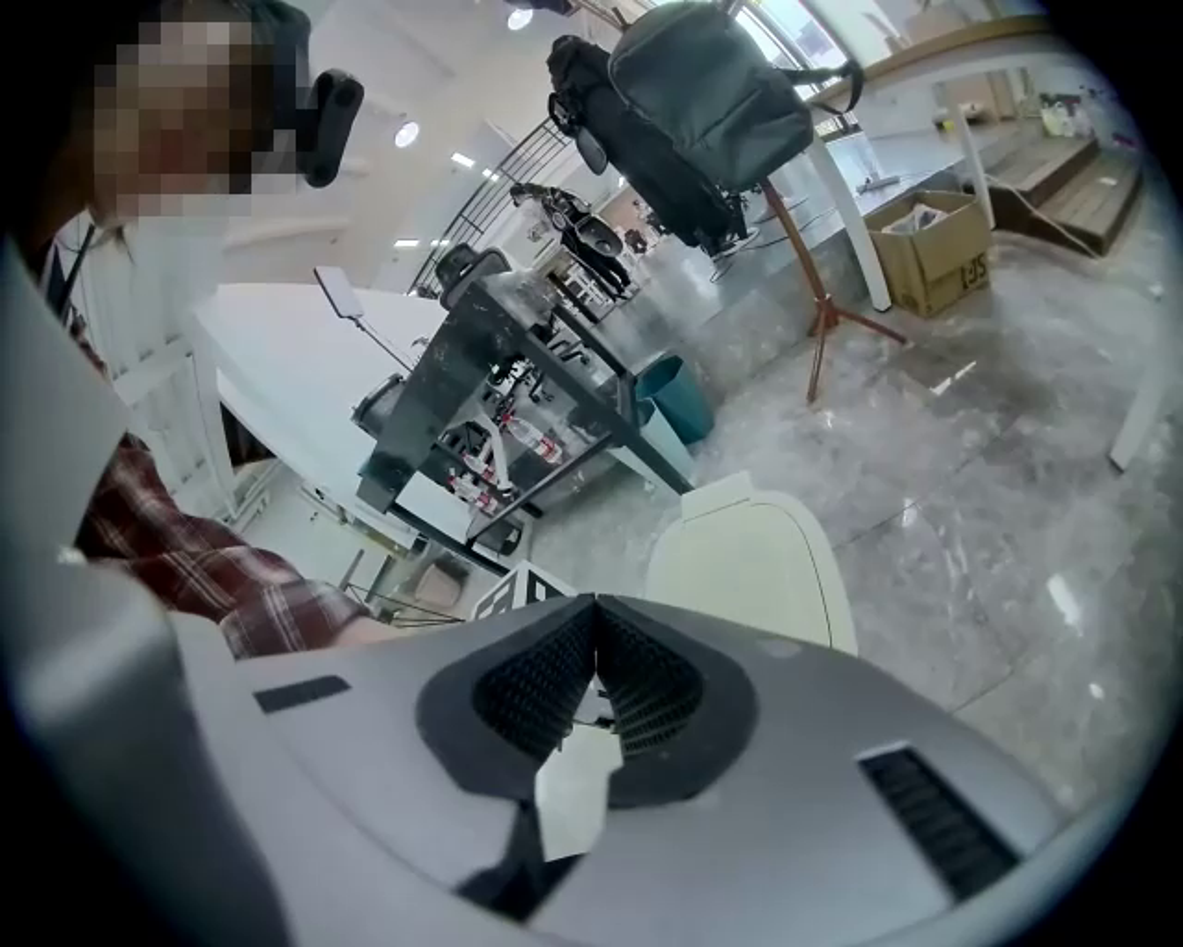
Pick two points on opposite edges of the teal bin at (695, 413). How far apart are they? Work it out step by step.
Actual span ~ 34.9 cm
Edges: (646, 368), (709, 430)
Span in the image = sqrt((709 - 646)**2 + (430 - 368)**2) = 88 px
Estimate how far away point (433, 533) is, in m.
1.085
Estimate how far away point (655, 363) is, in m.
1.057
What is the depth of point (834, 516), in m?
0.549
